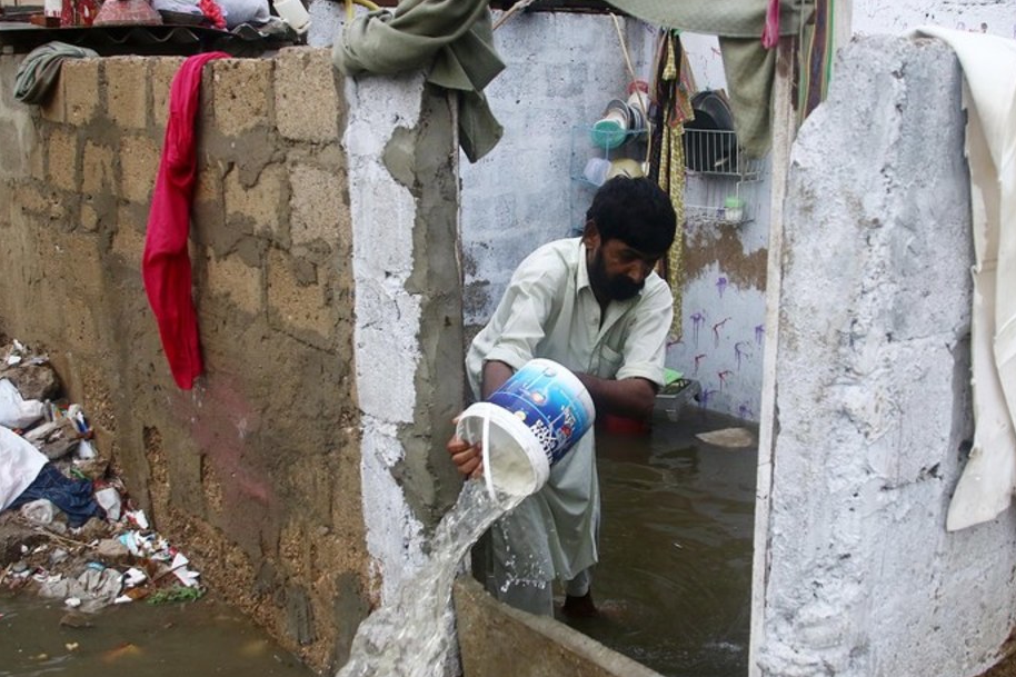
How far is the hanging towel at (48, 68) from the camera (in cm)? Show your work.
Opposite edges: (17, 100), (81, 46)
True size ≈ 34.5 cm
Size in the image = √((81 − 17)² + (100 − 46)²) = 84 px
Focal length ≈ 1110 px
Distance = focal length × true size / size in the image = 1110 × 34.5 / 84 = 455.9 cm
